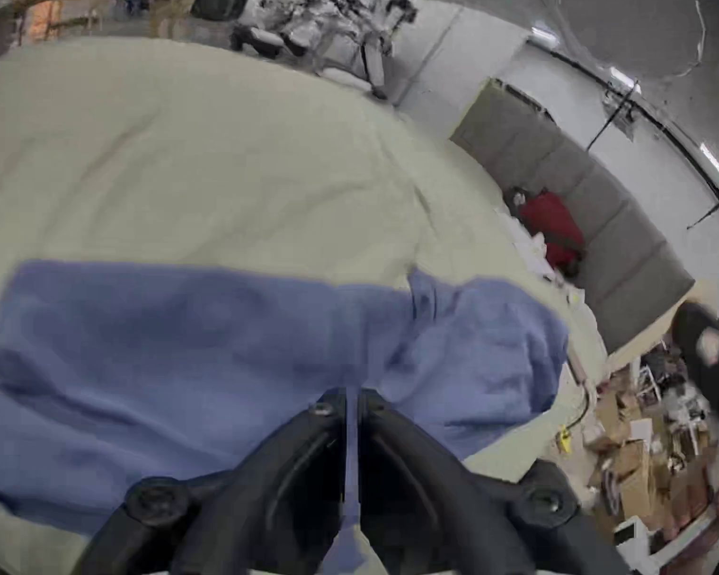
Q: please estimate depth for the spot at 441,131
Use m. Number only.
A: 2.48
Q: For this image, determine the depth of the spot at 439,58. Use m. Number only.
A: 2.25
Q: Checking: how far is the spot at 430,64 from my camera right now in m? Number only.
A: 2.36
Q: How much distance separates the camera from the spot at 154,243 in m? Number only.
A: 0.15
Q: Taking depth into account, what's the distance between the spot at 430,64 and the spot at 310,60 in m? Number only.
A: 2.15
